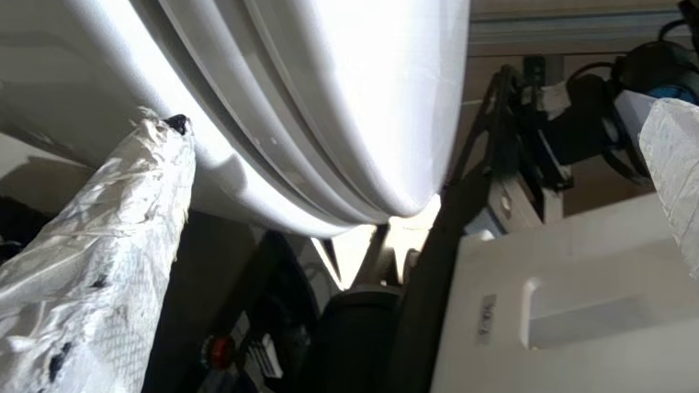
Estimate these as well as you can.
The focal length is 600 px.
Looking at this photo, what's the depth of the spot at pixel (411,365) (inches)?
It's 15.1 in away.
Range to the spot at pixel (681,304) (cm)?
The depth is 35.7 cm.
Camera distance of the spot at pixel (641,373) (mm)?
I'd say 287 mm.
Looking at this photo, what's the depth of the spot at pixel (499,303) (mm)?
The spot at pixel (499,303) sits about 380 mm away.
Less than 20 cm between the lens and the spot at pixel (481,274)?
nope
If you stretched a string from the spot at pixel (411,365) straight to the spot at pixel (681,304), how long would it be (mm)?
Straight line: 169 mm.
